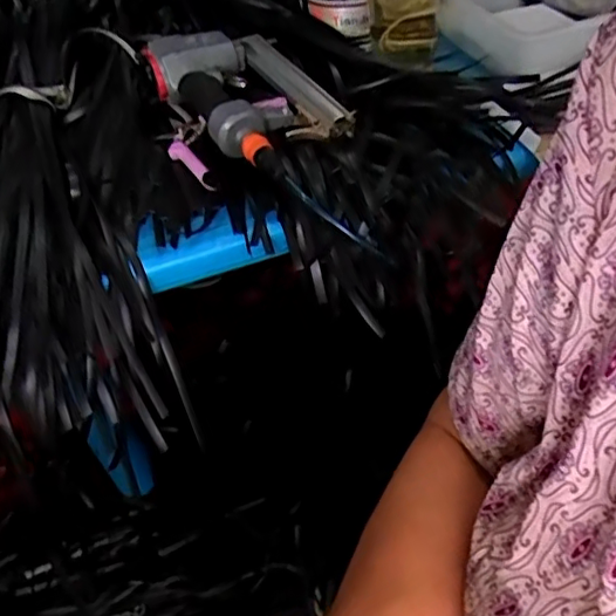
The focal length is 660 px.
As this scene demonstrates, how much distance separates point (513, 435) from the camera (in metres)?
0.314

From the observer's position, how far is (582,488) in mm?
231

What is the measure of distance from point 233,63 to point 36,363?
1.356 feet

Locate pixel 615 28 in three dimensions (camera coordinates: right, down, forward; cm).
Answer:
(10.2, -9.3, 21.8)

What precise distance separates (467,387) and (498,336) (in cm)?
4.9

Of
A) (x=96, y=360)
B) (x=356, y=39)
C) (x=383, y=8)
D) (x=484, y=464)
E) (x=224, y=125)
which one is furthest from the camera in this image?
(x=356, y=39)

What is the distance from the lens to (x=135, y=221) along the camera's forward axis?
0.647m

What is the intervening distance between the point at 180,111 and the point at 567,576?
2.183 feet

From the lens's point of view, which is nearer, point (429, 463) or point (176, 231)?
point (429, 463)

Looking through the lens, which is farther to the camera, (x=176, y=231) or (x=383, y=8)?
(x=383, y=8)

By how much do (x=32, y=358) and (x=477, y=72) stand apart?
22.10 inches

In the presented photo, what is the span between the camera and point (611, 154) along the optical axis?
223 millimetres

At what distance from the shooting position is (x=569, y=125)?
23.1 cm

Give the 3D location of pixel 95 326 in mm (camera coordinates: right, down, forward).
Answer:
(-189, 16, 583)

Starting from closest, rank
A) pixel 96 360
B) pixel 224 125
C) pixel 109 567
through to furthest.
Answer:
pixel 96 360 → pixel 224 125 → pixel 109 567

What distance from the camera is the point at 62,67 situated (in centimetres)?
73.8

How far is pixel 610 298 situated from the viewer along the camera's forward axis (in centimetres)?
22.8

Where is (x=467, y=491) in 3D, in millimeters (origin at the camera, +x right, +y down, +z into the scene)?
(82, 94, 337)

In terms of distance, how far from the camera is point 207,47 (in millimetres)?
748

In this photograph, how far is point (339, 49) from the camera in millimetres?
822

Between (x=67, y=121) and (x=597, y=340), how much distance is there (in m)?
0.669

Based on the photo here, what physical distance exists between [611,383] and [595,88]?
99mm

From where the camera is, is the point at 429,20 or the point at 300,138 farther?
the point at 429,20
